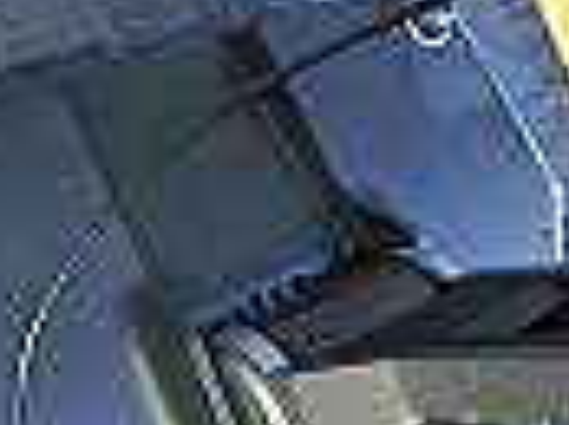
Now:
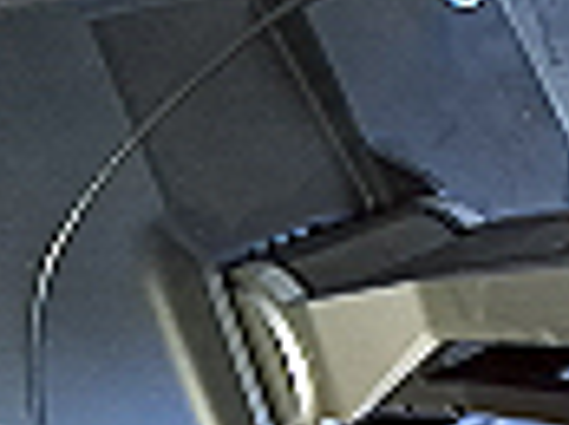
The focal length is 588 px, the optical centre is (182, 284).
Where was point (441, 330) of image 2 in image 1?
[425, 409]
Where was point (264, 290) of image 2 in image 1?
[248, 362]
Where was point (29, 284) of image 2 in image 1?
[10, 365]
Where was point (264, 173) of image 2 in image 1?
[244, 228]
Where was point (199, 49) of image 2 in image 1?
[172, 106]
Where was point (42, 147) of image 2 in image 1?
[18, 220]
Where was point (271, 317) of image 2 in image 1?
[257, 390]
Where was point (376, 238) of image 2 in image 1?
[357, 300]
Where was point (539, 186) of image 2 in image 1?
[518, 223]
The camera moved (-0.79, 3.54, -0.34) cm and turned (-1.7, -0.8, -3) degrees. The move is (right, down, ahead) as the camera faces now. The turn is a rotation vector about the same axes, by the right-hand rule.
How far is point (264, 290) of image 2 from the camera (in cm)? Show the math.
Match in image 1: (248, 362)
Lens distortion: small
Corrected for the turn = (248, 362) rotated by (1.7, 0.8, 3) degrees = (252, 348)
Parallax in y = 348 - 290 = 58 px
Pixels from centre = 348 - 284 = 64 px
Depth = (focal length · move down - pixels from centre · move ahead) / parallax = (588 · 3.54 - 64 · (-0.34)) / 58 = (2081.52 - (-21.76)) / 58 = 2103.28 / 58 = 36.3 cm
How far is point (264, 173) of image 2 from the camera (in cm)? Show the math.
Match in image 1: (244, 228)
Lens distortion: small
Corrected for the turn = (244, 228) rotated by (1.7, 0.8, 3) degrees = (256, 214)
Parallax in y = 214 - 173 = 41 px
Pixels from centre = 214 - 284 = -70 px
Depth = (focal length · move down - pixels from centre · move ahead) / parallax = (588 · 3.54 - (-70) · (-0.34)) / 41 = (2081.52 - 23.8) / 41 = 2057.72 / 41 = 50.2 cm
